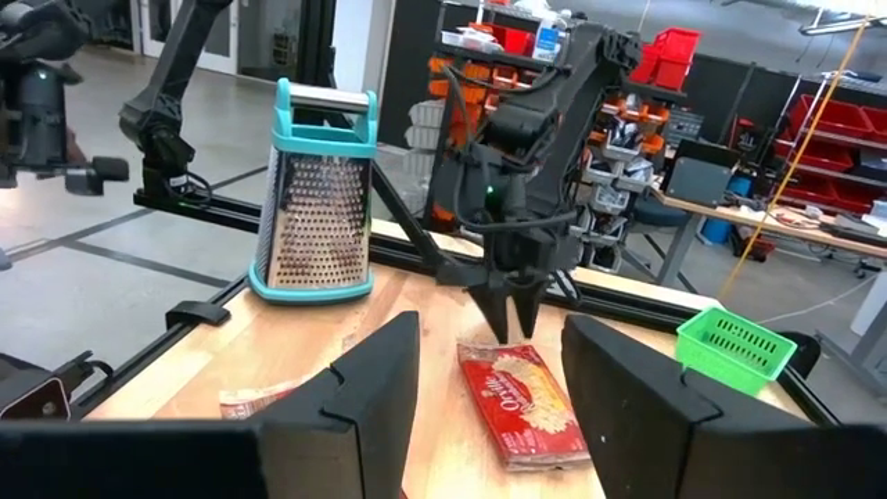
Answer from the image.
Range to the packet located at (524, 402) in metres? -> 0.466
Up or down from the gripper's aim in the wrist cam: how far to the packet located at (524, 402) in metres? -> down: 0.257
How should I move, left or right, to get my gripper in line with the teal handle located at (325, 144)? -> left
The packet located at (524, 402), relative to the gripper: left side or right side? -> right
